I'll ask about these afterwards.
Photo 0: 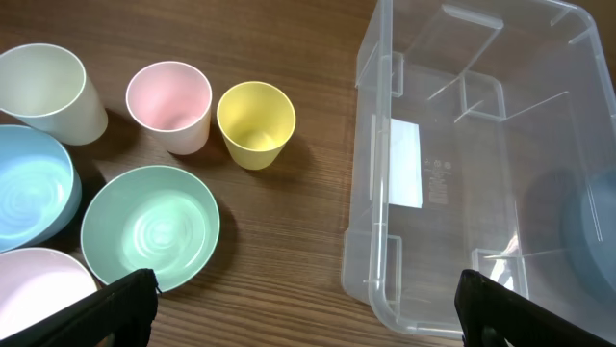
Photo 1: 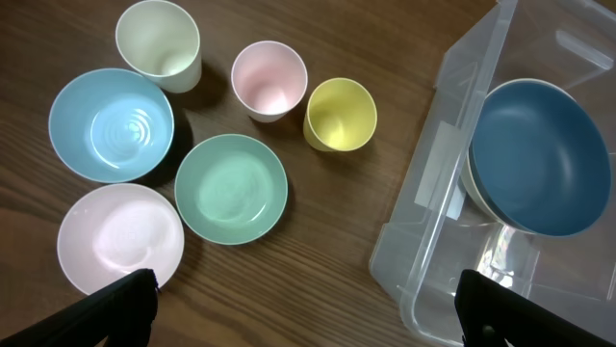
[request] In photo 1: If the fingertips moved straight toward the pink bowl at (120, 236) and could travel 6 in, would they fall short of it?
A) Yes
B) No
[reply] A)
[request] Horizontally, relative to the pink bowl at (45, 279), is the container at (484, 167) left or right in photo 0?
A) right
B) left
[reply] A)
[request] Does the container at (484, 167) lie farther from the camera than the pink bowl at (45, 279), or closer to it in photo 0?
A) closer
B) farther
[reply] B)
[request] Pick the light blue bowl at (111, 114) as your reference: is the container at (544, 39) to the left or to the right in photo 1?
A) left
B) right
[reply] B)
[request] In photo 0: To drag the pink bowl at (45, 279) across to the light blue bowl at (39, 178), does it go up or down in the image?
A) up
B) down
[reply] A)
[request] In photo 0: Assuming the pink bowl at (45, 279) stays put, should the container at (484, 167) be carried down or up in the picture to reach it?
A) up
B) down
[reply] B)
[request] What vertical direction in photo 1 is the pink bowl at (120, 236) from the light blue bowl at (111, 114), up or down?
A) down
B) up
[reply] A)
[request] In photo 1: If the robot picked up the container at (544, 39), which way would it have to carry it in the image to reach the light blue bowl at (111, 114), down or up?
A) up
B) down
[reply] B)
